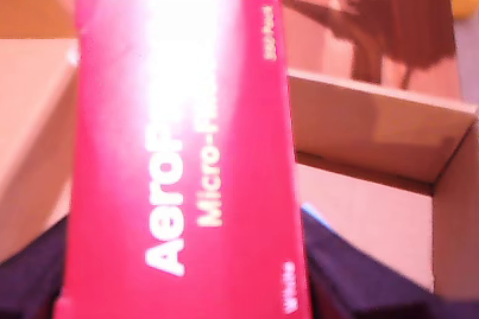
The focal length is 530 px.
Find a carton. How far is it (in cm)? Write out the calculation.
Pixel: (183, 171)
Edge pixels: (74, 175), (292, 170)
Size in the image = √((292 − 74)² + (175 − 170)²) = 218 px
Real size ≈ 3.4 cm
Distance = focal length × real size / size in the image = 530 × 3.4 / 218 = 8.3 cm
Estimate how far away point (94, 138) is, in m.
0.09
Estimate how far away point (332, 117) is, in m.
0.29
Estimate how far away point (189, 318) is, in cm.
7.5
